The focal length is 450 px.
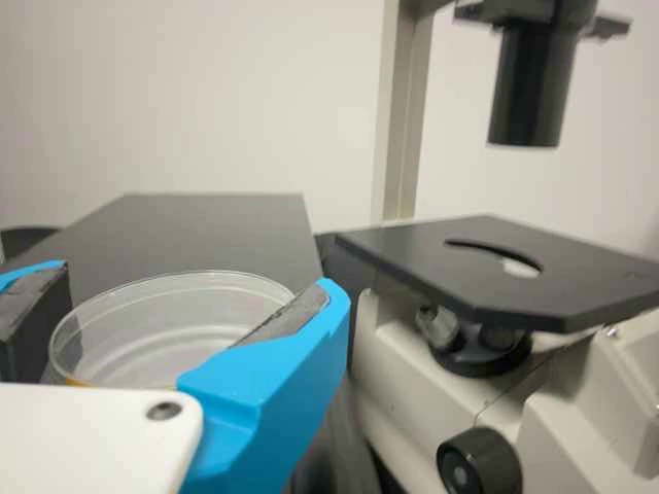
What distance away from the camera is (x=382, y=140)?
1.386ft

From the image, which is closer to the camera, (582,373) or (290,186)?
(582,373)

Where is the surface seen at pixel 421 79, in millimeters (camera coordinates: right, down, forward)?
(84, -153, 415)

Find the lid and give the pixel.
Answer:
(170, 323)

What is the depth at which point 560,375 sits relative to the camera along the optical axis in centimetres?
27.2

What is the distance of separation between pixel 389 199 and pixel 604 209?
0.865 meters

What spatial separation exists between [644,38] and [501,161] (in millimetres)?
369

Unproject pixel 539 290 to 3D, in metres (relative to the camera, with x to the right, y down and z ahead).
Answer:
(0.123, 0.026, 0.266)

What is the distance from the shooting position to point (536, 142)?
292mm

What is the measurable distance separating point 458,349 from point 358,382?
0.139 m

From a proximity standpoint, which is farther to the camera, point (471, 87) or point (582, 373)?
point (471, 87)

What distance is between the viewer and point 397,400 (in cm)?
37.6

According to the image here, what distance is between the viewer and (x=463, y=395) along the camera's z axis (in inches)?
12.24

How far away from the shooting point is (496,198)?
1.056 meters

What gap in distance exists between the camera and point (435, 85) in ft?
3.205

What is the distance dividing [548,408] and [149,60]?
3.254 ft

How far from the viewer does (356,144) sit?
1.021m

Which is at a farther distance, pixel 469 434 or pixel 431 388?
pixel 431 388
